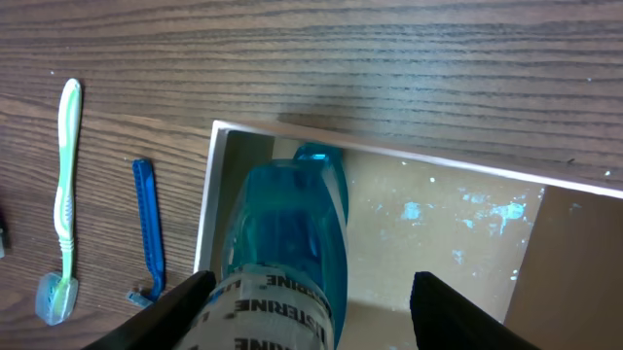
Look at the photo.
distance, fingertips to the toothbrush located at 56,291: 0.252 m.
